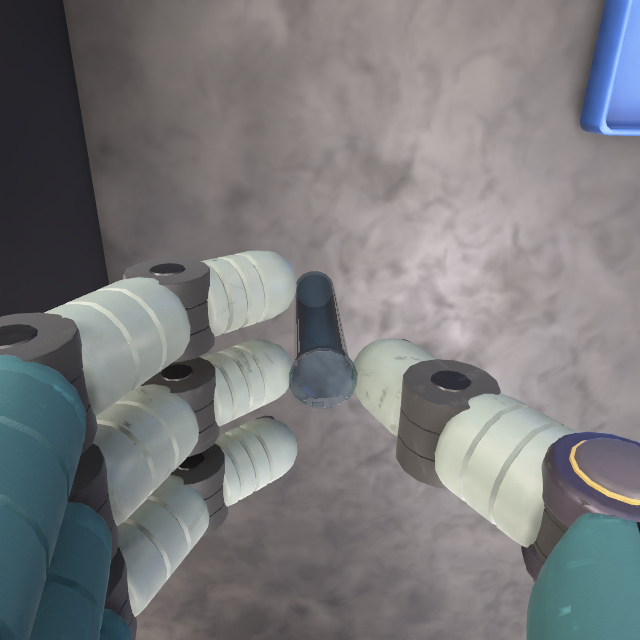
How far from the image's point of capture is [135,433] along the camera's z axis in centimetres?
14.4

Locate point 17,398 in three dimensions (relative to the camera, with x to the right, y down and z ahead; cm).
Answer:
(-5.4, 1.4, 9.0)

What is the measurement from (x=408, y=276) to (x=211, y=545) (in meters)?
0.33

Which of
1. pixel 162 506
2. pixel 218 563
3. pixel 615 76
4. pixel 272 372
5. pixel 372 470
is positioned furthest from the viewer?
pixel 218 563

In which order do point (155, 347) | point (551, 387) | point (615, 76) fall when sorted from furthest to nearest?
point (551, 387) → point (615, 76) → point (155, 347)

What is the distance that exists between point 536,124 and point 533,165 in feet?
0.09

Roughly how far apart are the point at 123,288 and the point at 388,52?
264mm

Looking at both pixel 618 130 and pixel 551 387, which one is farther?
pixel 551 387

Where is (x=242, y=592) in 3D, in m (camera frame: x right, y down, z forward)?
(-0.080, 0.282, 0.524)

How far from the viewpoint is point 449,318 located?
0.40 m

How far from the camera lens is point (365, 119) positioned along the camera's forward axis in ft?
1.11

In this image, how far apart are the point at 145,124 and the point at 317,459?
0.30 meters

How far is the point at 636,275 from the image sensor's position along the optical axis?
0.39 m

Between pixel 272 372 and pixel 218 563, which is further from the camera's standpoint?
pixel 218 563

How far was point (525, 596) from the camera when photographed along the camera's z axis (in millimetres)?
535

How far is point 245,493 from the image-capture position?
19.6 centimetres

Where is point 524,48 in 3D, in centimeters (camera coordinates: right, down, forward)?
(13.0, -17.3, 32.3)

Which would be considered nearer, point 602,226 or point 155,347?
point 155,347

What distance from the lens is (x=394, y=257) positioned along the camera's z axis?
37.9cm

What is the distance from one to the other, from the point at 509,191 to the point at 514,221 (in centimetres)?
2.3

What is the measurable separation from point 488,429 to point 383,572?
0.43 metres

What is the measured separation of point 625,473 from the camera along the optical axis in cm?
11.8

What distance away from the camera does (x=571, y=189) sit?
361 millimetres
